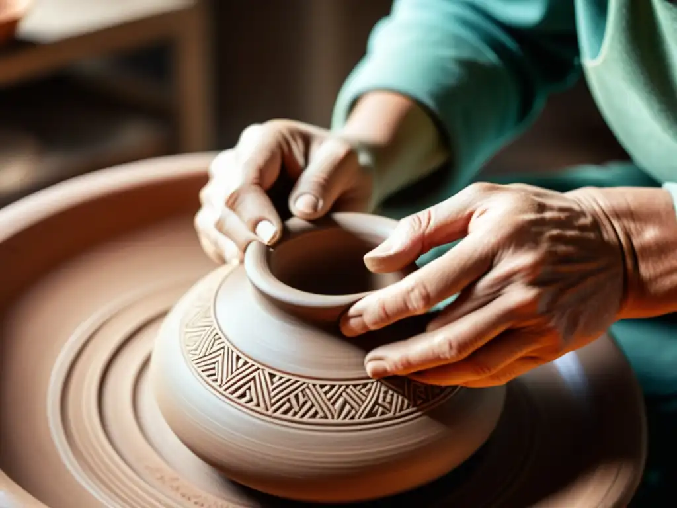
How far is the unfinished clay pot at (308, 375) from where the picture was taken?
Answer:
The camera is 32.1 inches from the unfinished clay pot at (308, 375).
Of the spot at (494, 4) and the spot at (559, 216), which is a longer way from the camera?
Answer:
The spot at (494, 4) is deeper.
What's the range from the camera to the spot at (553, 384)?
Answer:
It's 37.6 inches away.
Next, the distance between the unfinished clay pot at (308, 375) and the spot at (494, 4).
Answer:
About 16.8 inches, straight-line.
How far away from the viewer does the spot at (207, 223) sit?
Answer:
Its depth is about 38.2 inches.
